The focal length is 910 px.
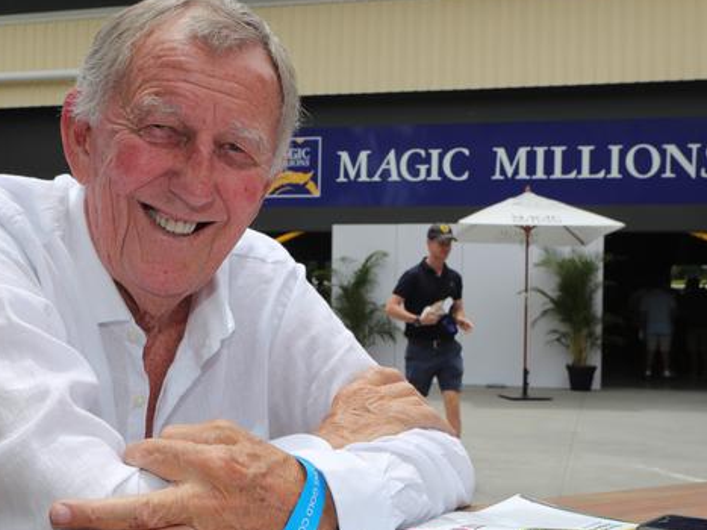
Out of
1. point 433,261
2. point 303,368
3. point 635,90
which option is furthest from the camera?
point 635,90

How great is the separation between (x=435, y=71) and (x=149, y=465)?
12.4m

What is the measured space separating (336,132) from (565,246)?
12.2 ft

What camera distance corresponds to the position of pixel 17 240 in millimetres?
1224

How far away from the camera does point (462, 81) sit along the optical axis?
504 inches

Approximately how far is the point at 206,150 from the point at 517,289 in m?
11.8

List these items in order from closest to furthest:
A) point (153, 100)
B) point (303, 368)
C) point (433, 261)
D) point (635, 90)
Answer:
1. point (153, 100)
2. point (303, 368)
3. point (433, 261)
4. point (635, 90)

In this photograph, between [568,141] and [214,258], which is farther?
[568,141]

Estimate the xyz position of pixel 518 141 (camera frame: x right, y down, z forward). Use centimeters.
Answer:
(226, -170, 1268)

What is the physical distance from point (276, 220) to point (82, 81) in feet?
40.2

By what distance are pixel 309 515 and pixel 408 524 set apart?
242 mm

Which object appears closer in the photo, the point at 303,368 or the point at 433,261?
the point at 303,368

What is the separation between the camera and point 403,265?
13036 mm

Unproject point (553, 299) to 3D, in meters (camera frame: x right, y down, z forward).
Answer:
(2.68, 0.46, 12.44)

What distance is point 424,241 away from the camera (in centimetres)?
1277

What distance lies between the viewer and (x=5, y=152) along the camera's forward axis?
1443cm

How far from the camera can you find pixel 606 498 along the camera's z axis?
1.53 m

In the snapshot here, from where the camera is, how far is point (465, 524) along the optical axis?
121 centimetres

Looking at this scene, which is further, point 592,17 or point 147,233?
point 592,17

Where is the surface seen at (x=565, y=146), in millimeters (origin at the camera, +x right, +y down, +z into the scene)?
(2865, -1611, 12546)

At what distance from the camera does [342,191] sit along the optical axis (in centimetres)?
1331

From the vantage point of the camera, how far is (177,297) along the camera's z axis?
1.39m

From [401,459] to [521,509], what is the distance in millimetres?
203
